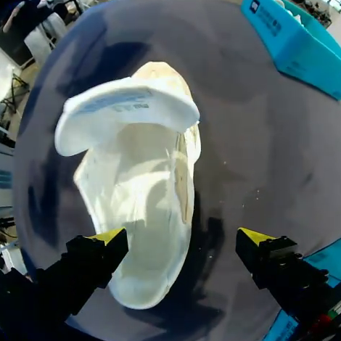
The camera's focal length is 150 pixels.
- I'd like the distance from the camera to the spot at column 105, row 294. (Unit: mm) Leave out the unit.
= 187
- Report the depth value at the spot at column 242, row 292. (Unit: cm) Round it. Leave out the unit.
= 18
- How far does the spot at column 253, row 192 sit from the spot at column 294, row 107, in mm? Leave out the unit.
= 207
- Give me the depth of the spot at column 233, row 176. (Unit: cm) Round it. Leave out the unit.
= 20
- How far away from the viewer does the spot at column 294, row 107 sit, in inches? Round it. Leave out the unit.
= 8
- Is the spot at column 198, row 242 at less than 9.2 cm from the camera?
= No.
